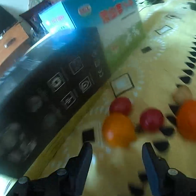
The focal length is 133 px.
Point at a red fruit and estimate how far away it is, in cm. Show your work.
Pixel: (150, 117)
Opposite edges: (139, 119), (164, 121)
Span in pixels = √((164 − 139)² + (121 − 119)²) = 25 px
Actual span ≈ 2.6 cm
Distance = focal length × actual span / span in pixels = 133 × 2.6 / 25 = 13.8 cm
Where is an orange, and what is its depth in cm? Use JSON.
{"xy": [118, 130], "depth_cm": 13.5}
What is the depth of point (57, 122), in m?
0.135
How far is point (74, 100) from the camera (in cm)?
14.2
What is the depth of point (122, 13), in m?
0.192
